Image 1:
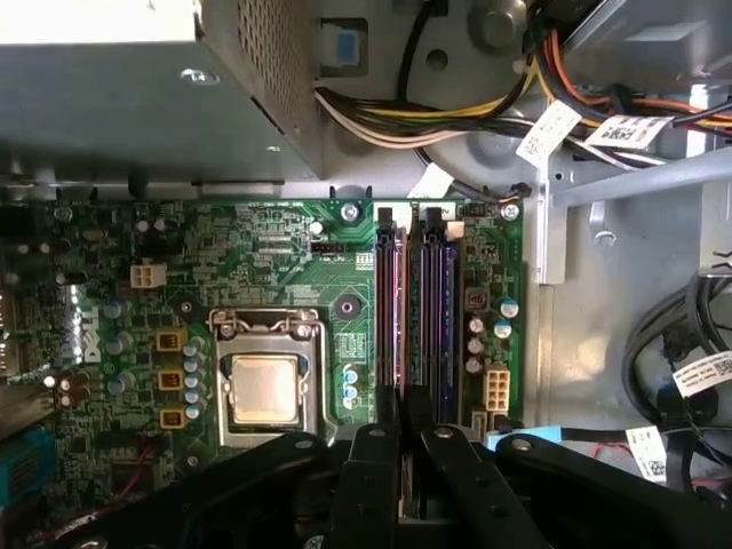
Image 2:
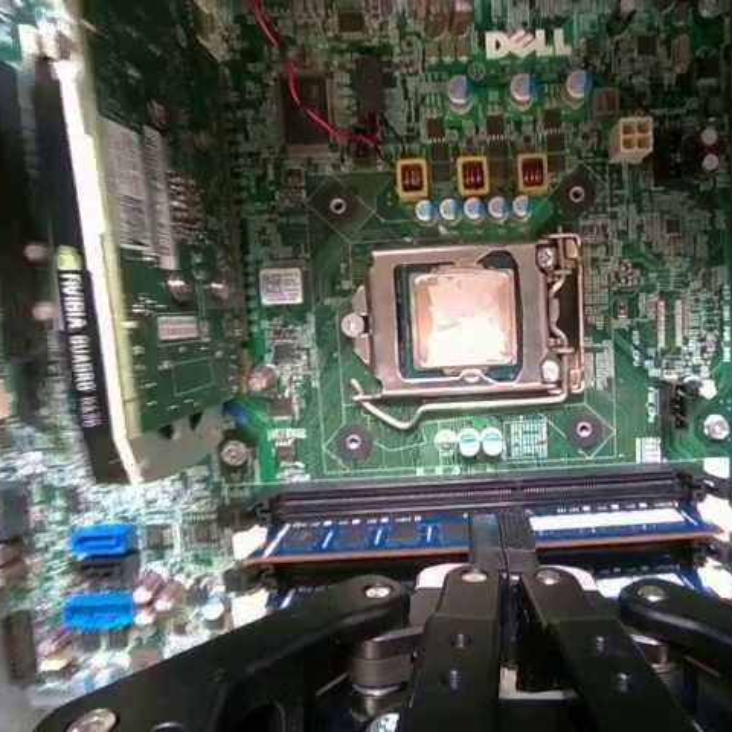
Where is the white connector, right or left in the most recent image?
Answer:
Right
